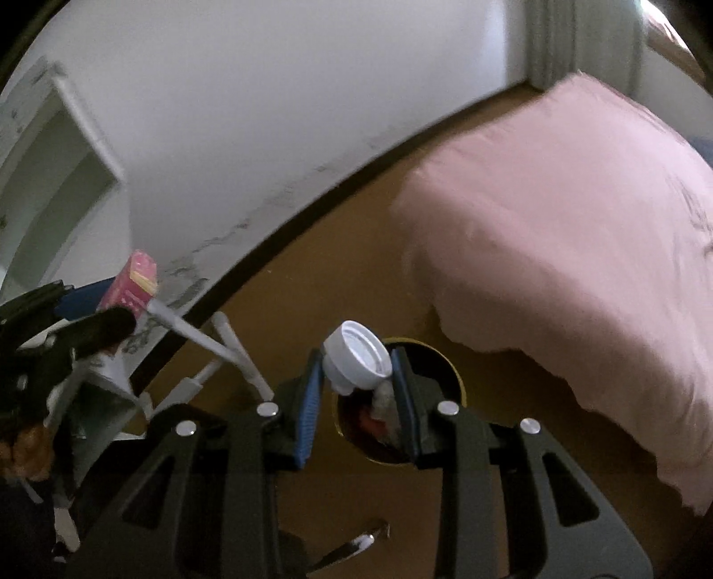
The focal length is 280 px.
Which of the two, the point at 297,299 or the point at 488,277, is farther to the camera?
the point at 297,299

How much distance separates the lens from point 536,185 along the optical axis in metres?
0.418

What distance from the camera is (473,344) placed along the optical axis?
1.617 ft

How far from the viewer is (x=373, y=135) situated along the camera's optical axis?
999 mm

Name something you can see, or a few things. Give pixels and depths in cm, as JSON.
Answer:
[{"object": "white cap", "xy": [356, 358], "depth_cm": 10.3}]

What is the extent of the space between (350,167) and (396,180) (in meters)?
0.215

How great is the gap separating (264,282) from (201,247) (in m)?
0.269

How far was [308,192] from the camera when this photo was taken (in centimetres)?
96.5

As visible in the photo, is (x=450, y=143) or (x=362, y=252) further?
(x=362, y=252)

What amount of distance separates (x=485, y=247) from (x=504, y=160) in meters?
0.243

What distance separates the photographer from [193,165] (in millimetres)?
611

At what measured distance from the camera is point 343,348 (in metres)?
0.105

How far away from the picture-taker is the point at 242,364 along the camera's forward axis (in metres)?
0.747

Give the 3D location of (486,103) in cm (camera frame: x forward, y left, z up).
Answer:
(136.8, -86.4, 127.6)

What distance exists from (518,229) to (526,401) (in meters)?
0.475

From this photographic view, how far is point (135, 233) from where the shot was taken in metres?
0.582

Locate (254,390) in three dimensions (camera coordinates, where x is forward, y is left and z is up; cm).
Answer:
(72.9, 30.8, -29.0)

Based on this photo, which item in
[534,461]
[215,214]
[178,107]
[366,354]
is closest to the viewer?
[534,461]
